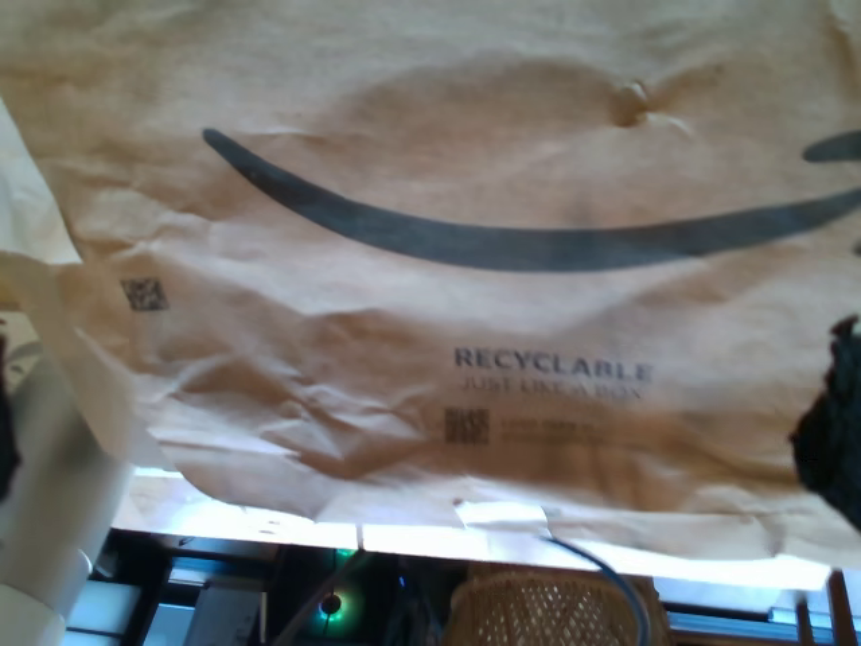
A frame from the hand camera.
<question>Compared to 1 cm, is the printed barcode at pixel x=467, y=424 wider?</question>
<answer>Yes.</answer>
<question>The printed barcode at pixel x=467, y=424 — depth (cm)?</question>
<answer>41.6</answer>
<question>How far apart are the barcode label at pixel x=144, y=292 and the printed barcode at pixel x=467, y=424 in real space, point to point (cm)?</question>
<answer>16.8</answer>
